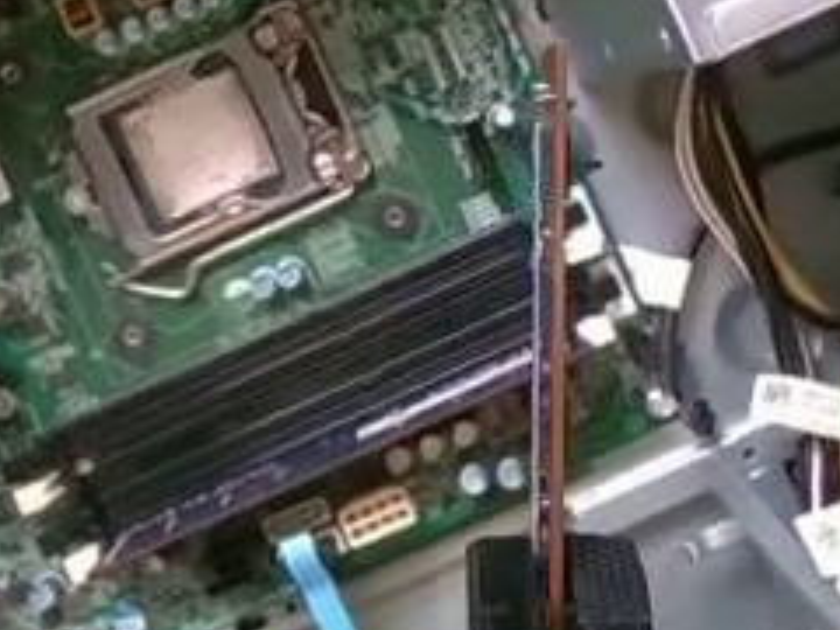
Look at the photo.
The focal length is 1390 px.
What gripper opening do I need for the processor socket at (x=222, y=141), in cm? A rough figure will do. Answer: Looks like 7 cm.
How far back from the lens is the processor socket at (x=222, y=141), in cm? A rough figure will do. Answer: 35 cm from the camera.
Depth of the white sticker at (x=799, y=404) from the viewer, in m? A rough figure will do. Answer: Somewhere near 0.34 m.
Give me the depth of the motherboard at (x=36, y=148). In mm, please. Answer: 358 mm.
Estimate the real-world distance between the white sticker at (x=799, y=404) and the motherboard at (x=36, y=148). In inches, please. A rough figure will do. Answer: Straight line: 8 in.
